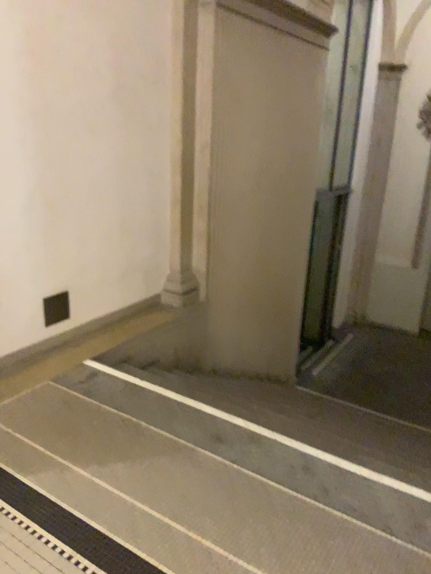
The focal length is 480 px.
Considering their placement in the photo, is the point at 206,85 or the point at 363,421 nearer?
the point at 206,85

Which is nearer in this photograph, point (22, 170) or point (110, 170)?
point (22, 170)

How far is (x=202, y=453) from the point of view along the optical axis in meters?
2.31

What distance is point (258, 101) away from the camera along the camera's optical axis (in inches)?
174

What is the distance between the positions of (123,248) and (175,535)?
7.63 ft

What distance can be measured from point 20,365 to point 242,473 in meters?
1.69

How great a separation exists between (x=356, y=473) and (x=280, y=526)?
0.51 meters

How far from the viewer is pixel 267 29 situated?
14.0 feet

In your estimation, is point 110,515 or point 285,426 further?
point 285,426

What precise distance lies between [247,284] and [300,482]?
9.57 feet

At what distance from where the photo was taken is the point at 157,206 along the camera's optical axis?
397 cm

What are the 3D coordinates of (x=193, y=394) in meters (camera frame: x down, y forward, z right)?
(0.68, 2.96, -0.14)

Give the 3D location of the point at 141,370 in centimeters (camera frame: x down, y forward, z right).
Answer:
(63, 359, -56)

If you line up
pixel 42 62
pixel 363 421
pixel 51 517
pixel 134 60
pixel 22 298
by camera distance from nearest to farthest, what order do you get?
pixel 51 517, pixel 42 62, pixel 22 298, pixel 134 60, pixel 363 421

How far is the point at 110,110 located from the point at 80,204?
68 cm

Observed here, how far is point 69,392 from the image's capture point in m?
2.77

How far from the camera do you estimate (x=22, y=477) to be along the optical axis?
2107 millimetres

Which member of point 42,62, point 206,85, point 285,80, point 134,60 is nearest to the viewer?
point 42,62

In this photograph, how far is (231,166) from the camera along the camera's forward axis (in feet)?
14.0

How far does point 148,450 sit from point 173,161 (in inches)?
95.8

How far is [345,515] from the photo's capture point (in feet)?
6.49

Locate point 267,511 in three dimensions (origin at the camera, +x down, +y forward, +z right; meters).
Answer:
(0.93, 1.98, 0.21)

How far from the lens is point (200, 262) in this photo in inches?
167
